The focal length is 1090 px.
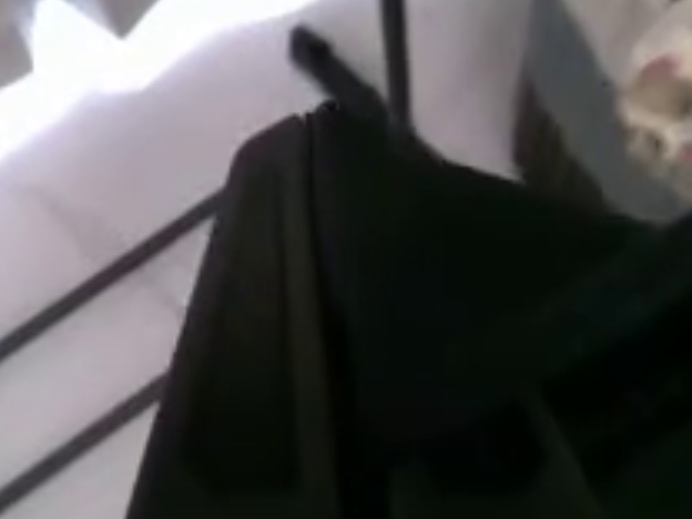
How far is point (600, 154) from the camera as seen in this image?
3.061ft

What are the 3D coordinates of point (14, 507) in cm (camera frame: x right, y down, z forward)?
(-32.1, 23.9, 104.0)

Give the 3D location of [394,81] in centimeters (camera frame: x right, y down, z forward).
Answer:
(4.5, -17.7, 108.0)

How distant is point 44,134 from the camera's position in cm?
123.3

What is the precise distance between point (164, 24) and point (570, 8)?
59.2 centimetres

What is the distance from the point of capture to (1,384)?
1.101 metres

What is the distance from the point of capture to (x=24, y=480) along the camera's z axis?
104.9 centimetres

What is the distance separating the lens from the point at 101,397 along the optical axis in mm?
1093

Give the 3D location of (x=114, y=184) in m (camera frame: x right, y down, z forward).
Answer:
(-0.262, -0.085, 1.205)

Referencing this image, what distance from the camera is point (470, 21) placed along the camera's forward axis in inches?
50.74

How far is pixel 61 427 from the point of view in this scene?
1080 millimetres

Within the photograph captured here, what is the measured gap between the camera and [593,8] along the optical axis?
821 millimetres

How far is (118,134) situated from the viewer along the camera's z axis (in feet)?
4.046

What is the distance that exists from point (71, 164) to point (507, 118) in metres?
0.492
